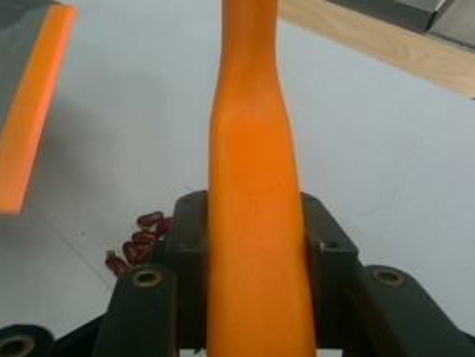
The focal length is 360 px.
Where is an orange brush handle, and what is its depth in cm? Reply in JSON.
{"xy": [260, 346], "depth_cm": 7.2}
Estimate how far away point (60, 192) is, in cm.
25.4
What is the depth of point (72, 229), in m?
0.24
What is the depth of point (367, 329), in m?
0.07
